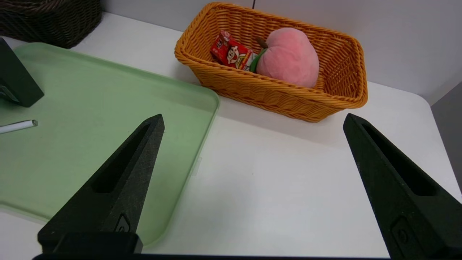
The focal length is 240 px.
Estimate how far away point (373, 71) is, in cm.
48.2
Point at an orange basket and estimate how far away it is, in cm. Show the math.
Position in the image: (302, 103)
Edges: (179, 38), (366, 88)
Span in the image = sqrt((366 - 179)^2 + (88 - 38)^2) = 194 px
Real span ≈ 29.0 cm
Depth = focal length * real span / span in the image = 240 * 29.0 / 194 = 35.9 cm
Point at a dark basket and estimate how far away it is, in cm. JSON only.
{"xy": [53, 22], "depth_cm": 38.5}
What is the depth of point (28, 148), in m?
0.315
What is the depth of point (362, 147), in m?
0.099
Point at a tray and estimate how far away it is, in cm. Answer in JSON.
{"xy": [105, 95], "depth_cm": 38.5}
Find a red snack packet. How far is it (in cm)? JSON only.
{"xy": [236, 56], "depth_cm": 40.4}
